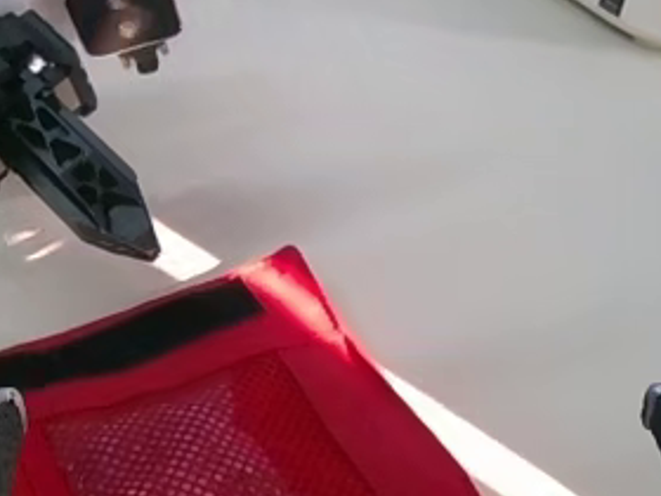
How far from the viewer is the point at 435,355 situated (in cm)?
35.9

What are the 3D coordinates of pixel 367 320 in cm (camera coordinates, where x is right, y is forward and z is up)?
(1.4, 37.1, -2.9)

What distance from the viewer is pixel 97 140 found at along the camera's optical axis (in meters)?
0.332

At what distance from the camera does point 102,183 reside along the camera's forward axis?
32.9 centimetres

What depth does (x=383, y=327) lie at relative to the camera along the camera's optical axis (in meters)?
0.369

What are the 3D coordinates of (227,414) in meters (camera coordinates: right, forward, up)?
(-0.036, 0.318, -0.059)

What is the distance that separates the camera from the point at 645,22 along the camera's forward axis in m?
0.595

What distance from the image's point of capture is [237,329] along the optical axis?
351 mm

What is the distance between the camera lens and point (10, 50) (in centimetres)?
33.3

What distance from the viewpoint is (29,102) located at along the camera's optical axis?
0.332 meters

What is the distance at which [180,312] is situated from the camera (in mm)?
359
